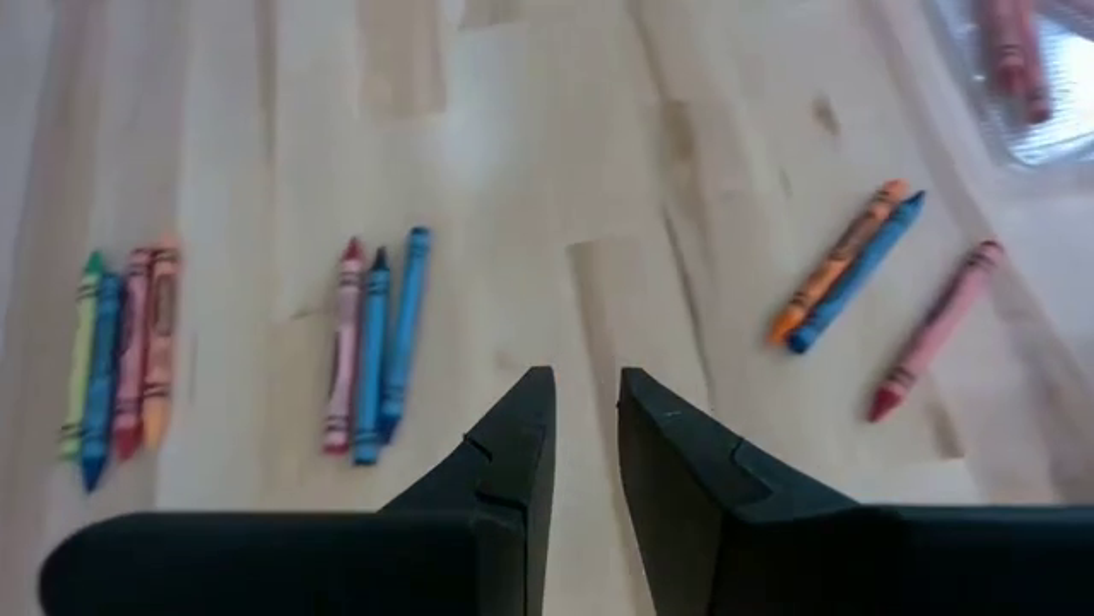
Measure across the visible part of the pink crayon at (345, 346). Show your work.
Physical span ≈ 9.1 cm
Edge pixels: (335, 454), (356, 240)
Span in pixels = √((356 − 335)² + (454 − 240)²) = 215 px
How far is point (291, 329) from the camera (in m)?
0.24
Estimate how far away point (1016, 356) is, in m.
0.21
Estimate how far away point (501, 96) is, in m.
0.27
